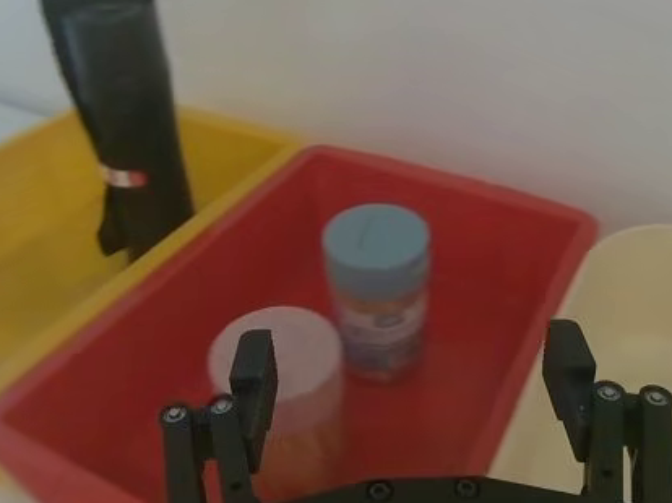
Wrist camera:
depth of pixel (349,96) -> 410 mm from the camera.
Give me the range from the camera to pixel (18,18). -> Approximately 547 mm.
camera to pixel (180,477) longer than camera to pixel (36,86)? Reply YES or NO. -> NO.
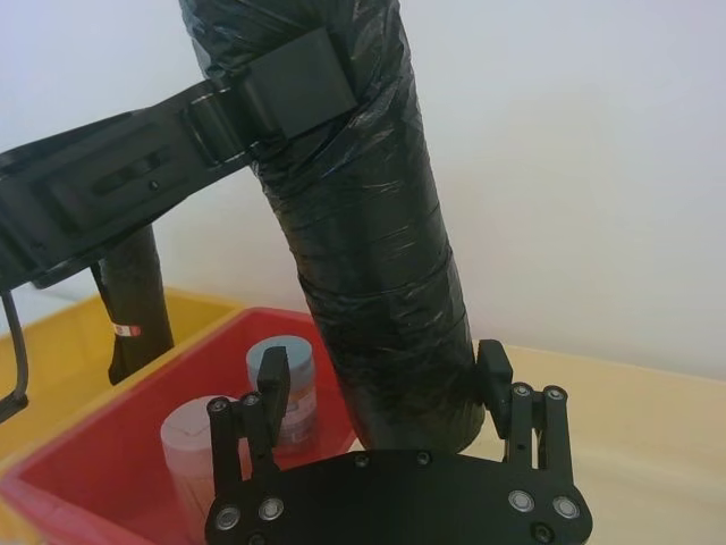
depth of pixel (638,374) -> 317 mm from the camera.
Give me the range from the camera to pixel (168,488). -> Approximately 319 mm.
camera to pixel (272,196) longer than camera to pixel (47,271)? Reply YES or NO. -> YES.
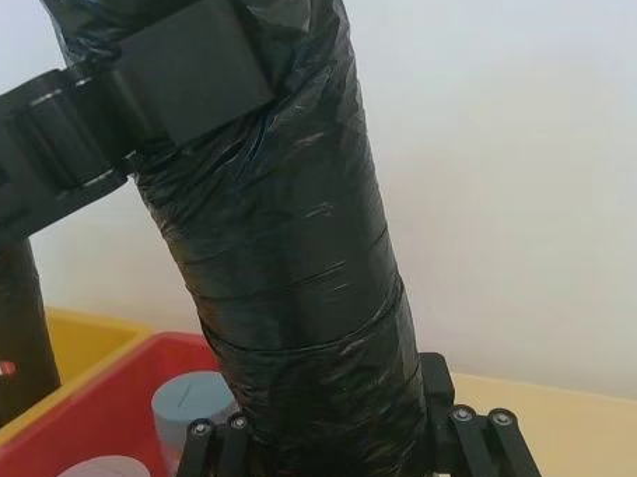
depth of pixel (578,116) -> 309 mm from the camera.
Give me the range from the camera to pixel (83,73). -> Approximately 93 mm.
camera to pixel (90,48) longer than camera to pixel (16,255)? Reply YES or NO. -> NO.
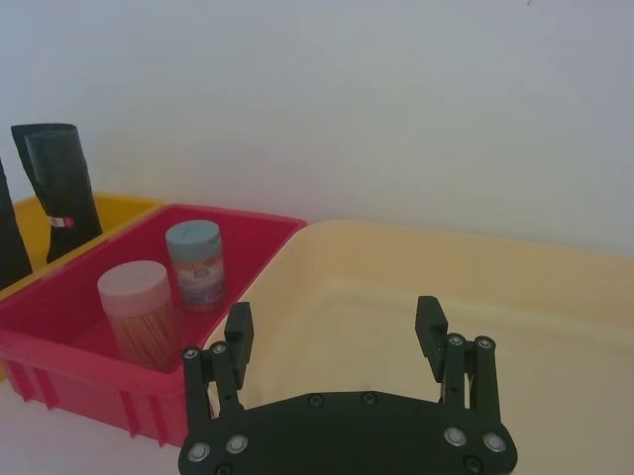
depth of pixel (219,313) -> 384 mm from the camera.
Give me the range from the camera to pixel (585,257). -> Approximately 349 mm.
